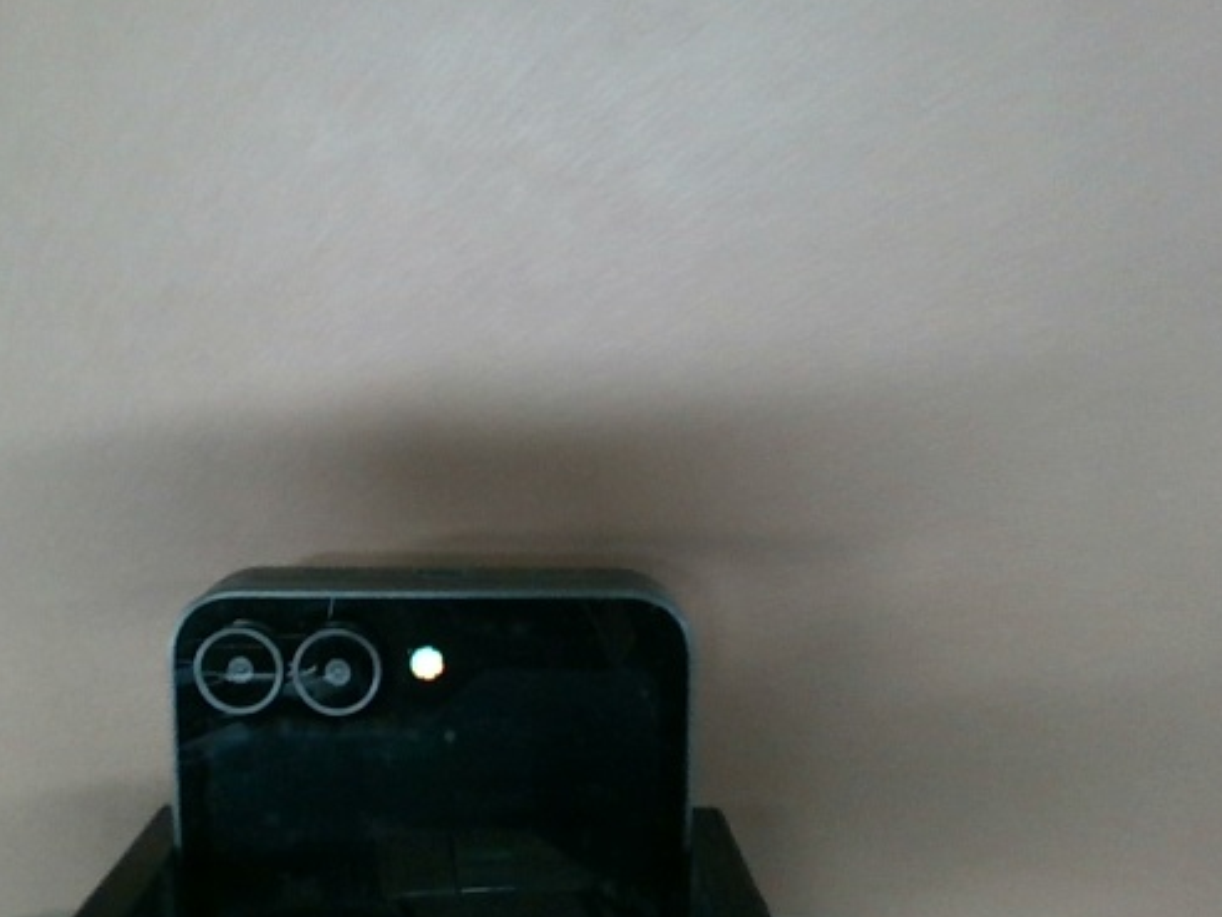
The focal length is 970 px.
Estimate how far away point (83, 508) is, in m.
0.160
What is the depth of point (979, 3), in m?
0.141
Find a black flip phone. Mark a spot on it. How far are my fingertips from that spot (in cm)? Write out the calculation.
Where the fingertips would meet: pixel (439, 844), depth: about 16.4 cm
Black flip phone: pixel (433, 811), depth: about 12.7 cm
Forward = object depth - fingertip depth = 12.7 - 16.4 = -3.7 cm
Right of the fingertips: about 0.2 cm
Down from the fingertips: about -1.8 cm
Total distance = sqrt(forward^2 + right^2 + down^2) = sqrt((-3.7)^2 + 0.2^2 + (-1.8)^2) = 4.1 cm
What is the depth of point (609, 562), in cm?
15.8
